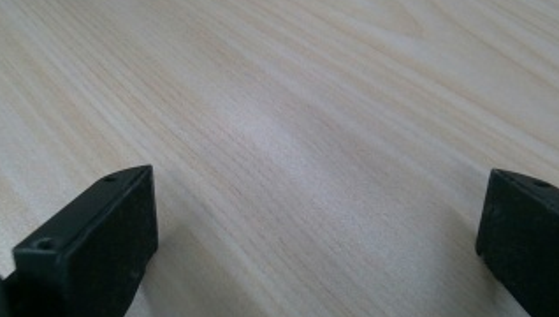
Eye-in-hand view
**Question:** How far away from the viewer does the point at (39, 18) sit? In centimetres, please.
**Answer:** 14.1 centimetres, roughly.

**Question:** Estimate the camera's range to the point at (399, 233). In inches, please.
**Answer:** About 4.0 inches.

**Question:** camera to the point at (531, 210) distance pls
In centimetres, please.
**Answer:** The camera is 7.1 centimetres from the point at (531, 210).

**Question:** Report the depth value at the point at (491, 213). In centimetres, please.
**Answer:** Looks like 8.3 centimetres.

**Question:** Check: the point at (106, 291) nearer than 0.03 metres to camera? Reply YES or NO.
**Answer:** NO.

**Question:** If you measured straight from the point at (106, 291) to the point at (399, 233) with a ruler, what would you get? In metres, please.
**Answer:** Straight line: 0.072 metres.

